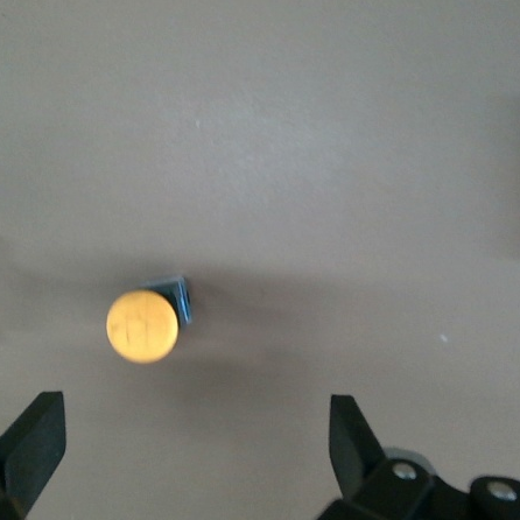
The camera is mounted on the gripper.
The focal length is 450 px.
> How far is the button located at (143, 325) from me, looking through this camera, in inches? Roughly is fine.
10 in
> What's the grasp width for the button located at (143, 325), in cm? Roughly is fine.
4 cm
